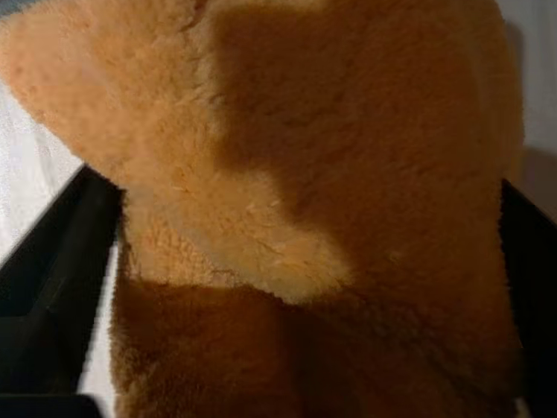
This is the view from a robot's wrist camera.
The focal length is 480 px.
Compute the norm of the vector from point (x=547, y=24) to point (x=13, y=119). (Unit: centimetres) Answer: 18.9 cm
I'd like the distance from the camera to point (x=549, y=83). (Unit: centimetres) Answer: 16.9 cm
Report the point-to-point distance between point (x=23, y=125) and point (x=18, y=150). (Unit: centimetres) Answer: 0.9 cm
